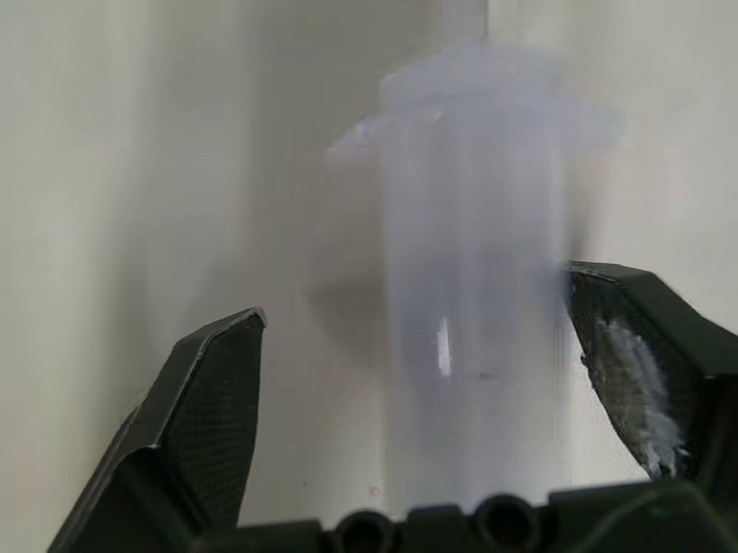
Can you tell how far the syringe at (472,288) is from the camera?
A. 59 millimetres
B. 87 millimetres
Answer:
B. 87 millimetres
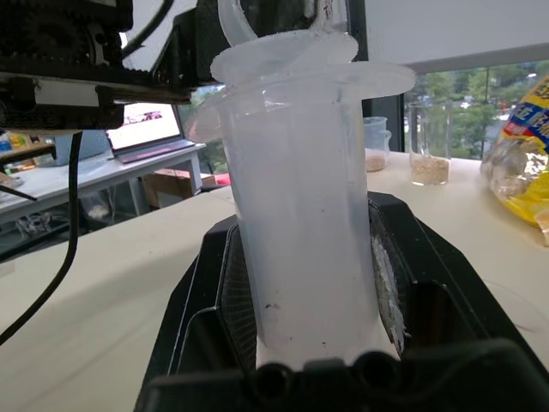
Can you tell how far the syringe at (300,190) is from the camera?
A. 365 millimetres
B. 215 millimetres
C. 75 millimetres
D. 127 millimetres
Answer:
C. 75 millimetres
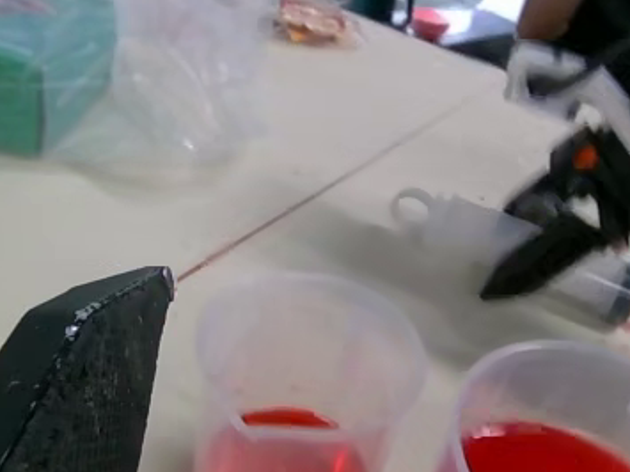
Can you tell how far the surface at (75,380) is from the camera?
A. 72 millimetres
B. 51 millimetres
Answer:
A. 72 millimetres
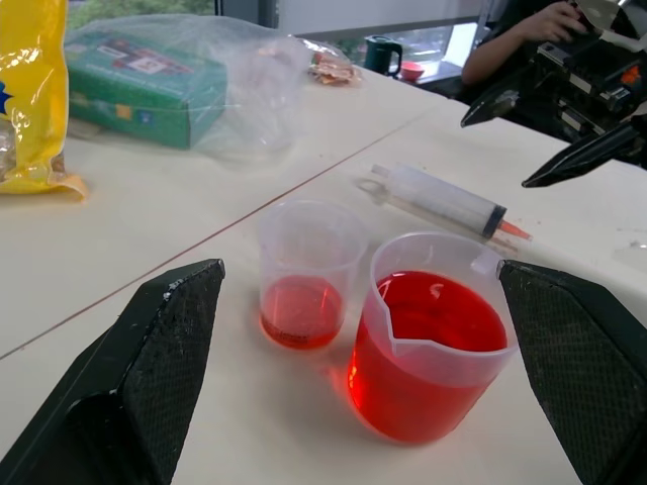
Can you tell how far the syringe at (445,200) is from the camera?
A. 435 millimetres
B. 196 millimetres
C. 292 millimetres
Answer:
A. 435 millimetres
